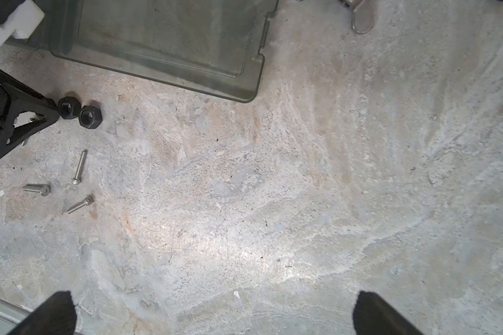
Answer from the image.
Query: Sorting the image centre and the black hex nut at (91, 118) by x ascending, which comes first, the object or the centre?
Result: the object
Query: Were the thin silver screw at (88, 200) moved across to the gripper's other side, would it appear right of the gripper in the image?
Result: yes
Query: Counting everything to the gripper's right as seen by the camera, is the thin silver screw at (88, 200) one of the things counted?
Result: no
